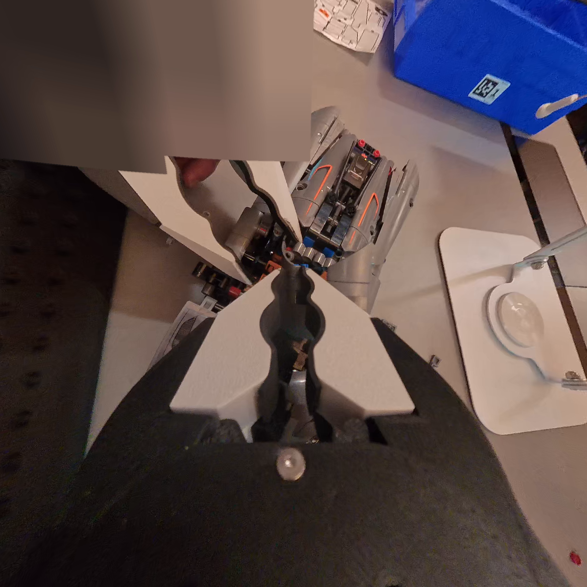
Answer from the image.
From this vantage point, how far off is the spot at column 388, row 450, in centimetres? ~5.2 centimetres.
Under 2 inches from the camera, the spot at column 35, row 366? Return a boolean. False
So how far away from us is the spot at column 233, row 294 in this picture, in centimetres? ~17.4 centimetres.
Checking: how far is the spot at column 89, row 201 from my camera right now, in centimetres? ~19.0 centimetres.
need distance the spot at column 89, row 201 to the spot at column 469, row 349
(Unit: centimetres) ~37.2 centimetres.
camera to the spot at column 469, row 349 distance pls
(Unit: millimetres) ~259 millimetres.
